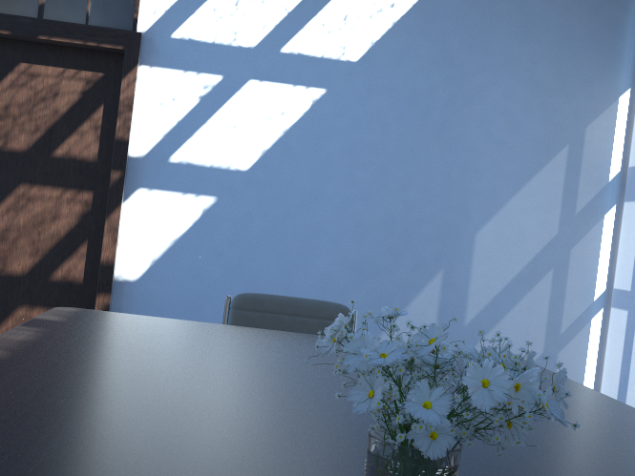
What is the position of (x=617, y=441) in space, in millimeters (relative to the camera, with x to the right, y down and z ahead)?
(676, 460, 1951)

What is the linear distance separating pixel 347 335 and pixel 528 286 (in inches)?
211

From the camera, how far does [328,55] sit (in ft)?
19.7

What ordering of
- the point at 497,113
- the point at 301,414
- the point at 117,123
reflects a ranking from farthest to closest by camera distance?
1. the point at 497,113
2. the point at 117,123
3. the point at 301,414

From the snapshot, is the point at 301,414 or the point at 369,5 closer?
the point at 301,414

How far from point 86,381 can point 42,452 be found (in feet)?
1.90

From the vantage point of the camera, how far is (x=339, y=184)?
19.8 ft

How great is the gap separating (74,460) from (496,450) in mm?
844

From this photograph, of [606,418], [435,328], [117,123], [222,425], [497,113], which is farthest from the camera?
[497,113]

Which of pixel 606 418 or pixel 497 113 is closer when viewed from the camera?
pixel 606 418

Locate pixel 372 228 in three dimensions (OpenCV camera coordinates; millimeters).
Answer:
(392, -68, 6057)

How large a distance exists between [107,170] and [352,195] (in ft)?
5.72

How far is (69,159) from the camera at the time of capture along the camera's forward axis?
586 cm

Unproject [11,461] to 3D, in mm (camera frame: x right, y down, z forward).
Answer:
(-447, 327, 1216)

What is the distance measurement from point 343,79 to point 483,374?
5.22m

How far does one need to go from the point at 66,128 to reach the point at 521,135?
3.24m

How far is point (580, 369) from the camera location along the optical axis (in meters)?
6.25

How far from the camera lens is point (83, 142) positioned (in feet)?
19.2

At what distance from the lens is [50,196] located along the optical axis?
5.85m

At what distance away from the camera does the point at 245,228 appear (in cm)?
595

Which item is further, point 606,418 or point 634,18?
point 634,18

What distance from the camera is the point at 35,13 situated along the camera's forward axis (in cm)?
572

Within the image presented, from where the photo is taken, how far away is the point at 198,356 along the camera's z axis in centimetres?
239
